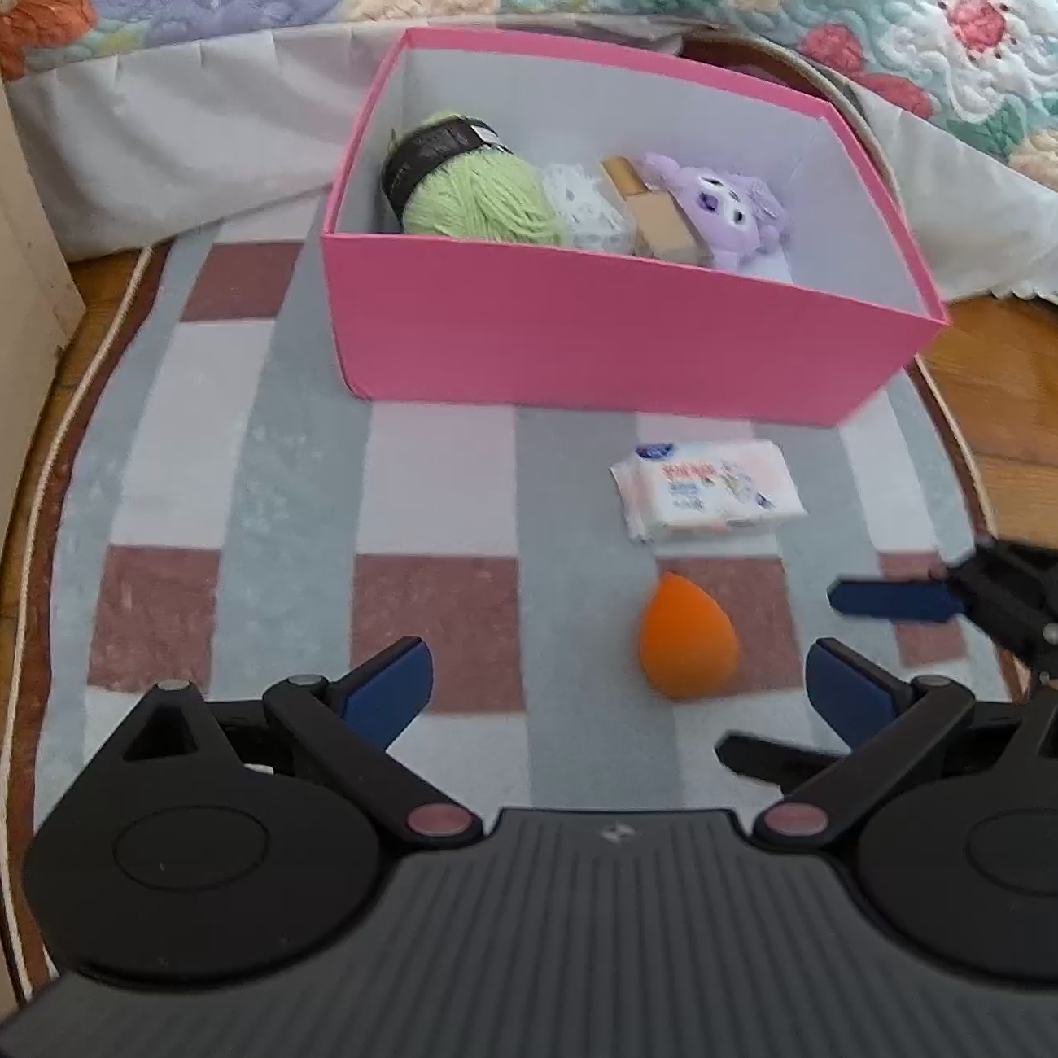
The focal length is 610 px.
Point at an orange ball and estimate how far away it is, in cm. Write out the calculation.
Position in the image: (687, 633)
Opposite edges: (664, 693), (712, 597)
Size in pixels = sqrt((712 - 664)^2 + (693 - 597)^2) = 107 px
Real size: about 4.4 cm
Distance from the camera = focal length * real size / size in pixels = 610 * 4.4 / 107 = 25.1 cm
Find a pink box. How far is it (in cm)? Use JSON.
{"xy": [461, 321], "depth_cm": 23.4}
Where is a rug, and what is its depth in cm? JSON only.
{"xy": [248, 526], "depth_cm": 23.4}
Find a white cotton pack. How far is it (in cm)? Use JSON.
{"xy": [678, 487], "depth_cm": 27.6}
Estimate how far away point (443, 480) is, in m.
0.27
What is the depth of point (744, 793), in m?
0.24
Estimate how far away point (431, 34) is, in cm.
26.4
